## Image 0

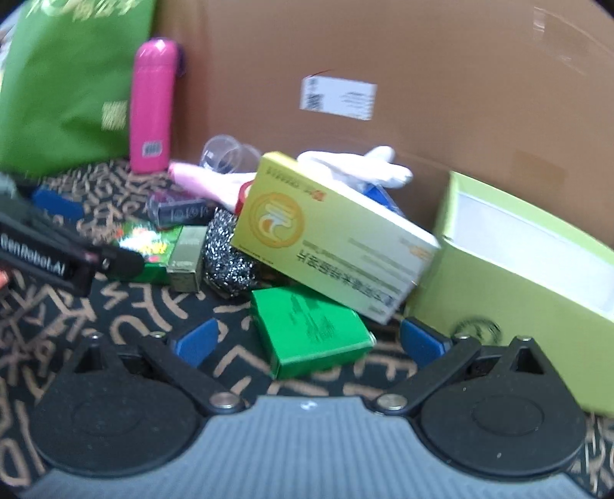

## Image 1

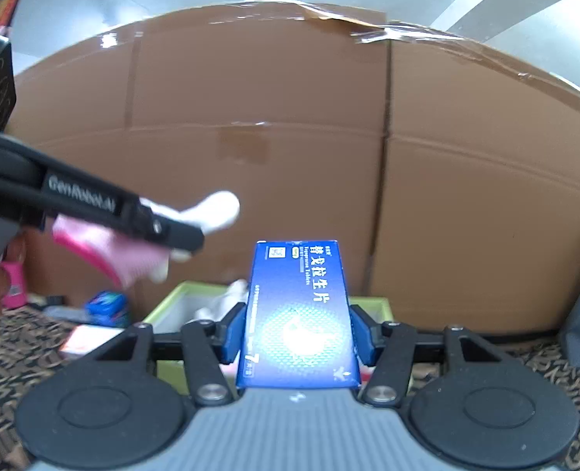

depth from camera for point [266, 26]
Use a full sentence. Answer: Along the camera's viewing axis, point [266, 26] is 0.312 m out.
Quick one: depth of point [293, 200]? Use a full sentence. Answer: The depth of point [293, 200] is 0.366 m.
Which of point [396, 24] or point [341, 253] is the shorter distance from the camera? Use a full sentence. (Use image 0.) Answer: Between point [396, 24] and point [341, 253], the lens is nearest to point [341, 253].
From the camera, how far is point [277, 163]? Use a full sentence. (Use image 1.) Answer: The distance from the camera to point [277, 163] is 0.356 m.
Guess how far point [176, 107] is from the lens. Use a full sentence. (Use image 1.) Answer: In camera coordinates, point [176, 107] has a depth of 0.344 m.
